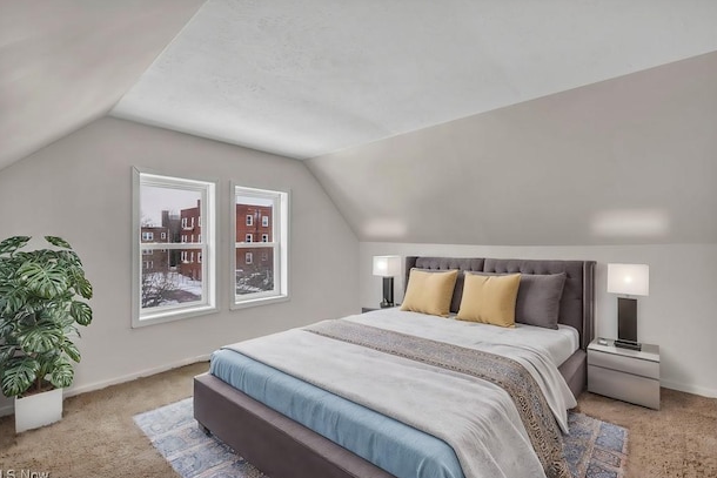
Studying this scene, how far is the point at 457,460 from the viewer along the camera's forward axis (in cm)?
143

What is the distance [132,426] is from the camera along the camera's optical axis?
2584mm

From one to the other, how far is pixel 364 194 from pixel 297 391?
121 inches

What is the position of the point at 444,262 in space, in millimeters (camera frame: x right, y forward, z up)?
(1057, 4402, -287)

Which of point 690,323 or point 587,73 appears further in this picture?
point 690,323

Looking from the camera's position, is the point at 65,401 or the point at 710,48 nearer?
the point at 710,48

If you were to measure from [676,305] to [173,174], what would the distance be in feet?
16.0

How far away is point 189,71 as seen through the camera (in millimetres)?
2340

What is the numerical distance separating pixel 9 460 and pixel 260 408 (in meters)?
1.56

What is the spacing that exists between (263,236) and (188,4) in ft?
10.7

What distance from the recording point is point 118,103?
2909 mm

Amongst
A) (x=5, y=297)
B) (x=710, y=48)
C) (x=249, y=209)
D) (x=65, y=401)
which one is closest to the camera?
(x=710, y=48)

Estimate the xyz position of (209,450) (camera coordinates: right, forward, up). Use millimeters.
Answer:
(-950, 2310, -1353)

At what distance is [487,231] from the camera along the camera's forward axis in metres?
4.12

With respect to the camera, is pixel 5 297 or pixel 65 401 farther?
pixel 65 401

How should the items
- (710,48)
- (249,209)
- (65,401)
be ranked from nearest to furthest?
1. (710,48)
2. (65,401)
3. (249,209)

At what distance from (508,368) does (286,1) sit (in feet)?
7.52

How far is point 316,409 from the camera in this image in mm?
1852

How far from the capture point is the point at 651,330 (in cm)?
329

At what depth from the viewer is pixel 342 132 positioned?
355 cm

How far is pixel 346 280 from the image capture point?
5434mm

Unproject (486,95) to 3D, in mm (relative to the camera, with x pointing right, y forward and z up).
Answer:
(923, 2606, 1037)

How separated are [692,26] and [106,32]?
2.68 m
